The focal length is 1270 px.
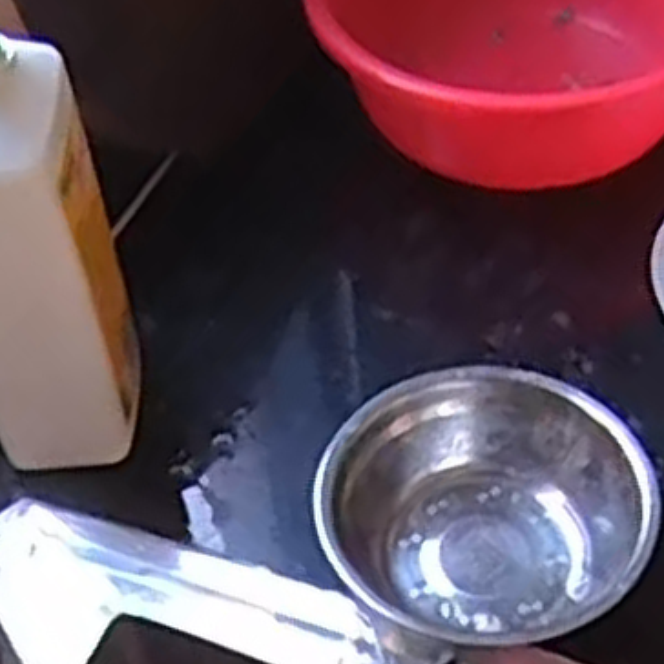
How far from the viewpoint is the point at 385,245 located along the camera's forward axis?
79.7 cm

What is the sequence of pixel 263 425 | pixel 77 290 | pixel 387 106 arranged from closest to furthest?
pixel 77 290 → pixel 263 425 → pixel 387 106

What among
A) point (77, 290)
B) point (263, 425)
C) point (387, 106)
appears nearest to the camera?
point (77, 290)

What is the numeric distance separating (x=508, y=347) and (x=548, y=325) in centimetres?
3.0

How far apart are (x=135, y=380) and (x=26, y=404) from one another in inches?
3.08

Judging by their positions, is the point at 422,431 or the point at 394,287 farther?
the point at 394,287

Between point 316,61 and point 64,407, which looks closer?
point 64,407

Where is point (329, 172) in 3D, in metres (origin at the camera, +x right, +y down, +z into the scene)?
(-0.002, -0.101, 0.808)

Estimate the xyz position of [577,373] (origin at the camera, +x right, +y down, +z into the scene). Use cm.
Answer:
(14.0, 2.3, 72.4)

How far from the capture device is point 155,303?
2.495ft

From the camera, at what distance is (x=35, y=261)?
1.858ft

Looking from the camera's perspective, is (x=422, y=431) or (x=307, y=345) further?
(x=307, y=345)

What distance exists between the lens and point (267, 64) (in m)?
0.810

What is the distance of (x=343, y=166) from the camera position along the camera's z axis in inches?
32.00

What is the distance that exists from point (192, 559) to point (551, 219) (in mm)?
327

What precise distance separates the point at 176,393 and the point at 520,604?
23.1cm

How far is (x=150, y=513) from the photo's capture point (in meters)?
0.676

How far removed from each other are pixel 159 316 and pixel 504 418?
0.222 m

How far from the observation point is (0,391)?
636mm

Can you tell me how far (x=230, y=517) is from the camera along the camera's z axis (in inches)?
26.66

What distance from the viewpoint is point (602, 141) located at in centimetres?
72.7

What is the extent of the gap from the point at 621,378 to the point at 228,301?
0.235 meters

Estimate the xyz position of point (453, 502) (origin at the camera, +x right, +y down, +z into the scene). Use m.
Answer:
(0.064, 0.090, 0.667)
